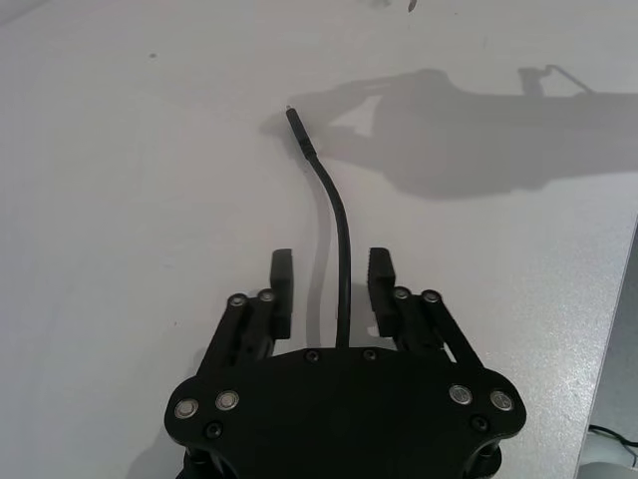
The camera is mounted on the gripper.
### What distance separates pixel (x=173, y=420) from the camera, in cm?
around 10.0 cm

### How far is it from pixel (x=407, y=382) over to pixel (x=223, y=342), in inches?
around 2.6 in

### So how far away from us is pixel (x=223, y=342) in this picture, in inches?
around 5.4 in

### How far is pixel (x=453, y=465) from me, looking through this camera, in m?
around 0.089 m

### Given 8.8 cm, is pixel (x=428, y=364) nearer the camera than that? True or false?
false

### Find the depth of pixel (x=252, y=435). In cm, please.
around 9.6 cm

